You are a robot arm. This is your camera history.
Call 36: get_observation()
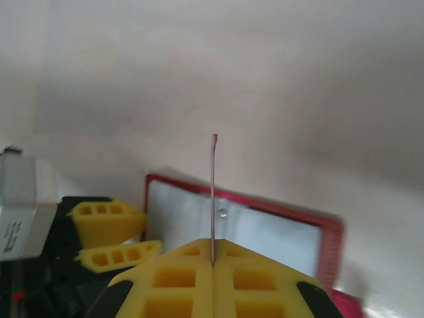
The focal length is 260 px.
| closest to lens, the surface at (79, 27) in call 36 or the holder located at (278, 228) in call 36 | the holder located at (278, 228) in call 36 |
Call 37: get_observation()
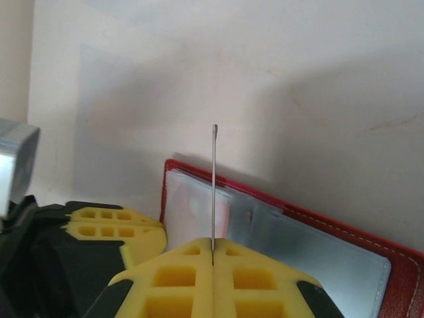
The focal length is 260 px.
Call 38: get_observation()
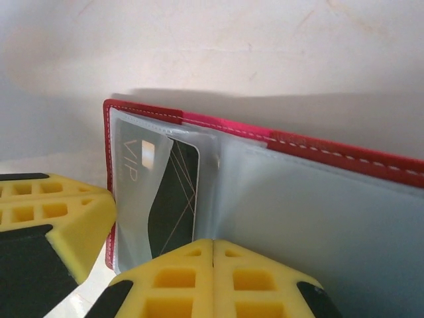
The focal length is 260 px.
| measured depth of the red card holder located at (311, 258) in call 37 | 12.5 centimeters |
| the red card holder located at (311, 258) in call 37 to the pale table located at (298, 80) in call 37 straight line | 9.0 centimeters |
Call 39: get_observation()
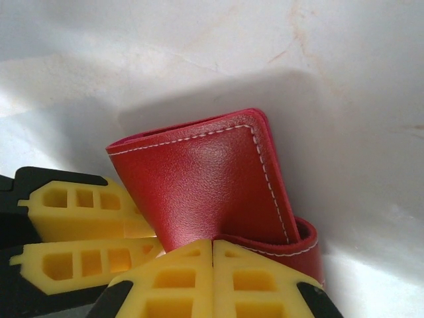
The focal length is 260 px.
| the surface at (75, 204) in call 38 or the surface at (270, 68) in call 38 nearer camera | the surface at (270, 68) in call 38 |
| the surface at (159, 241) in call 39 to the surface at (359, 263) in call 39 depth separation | 3.3 centimeters |
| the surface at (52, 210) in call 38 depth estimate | 11.8 centimeters |
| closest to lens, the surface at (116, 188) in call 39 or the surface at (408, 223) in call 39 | the surface at (408, 223) in call 39 |
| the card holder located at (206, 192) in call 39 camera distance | 9.1 centimeters |
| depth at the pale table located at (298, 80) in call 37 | 13.5 centimeters |
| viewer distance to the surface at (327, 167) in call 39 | 8.1 centimeters |
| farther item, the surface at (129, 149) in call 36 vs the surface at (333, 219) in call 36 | the surface at (129, 149) in call 36 |
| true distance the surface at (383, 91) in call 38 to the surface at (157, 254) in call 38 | 10.7 centimeters |
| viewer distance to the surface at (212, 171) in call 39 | 8.6 centimeters |
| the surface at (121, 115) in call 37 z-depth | 26.3 centimeters |
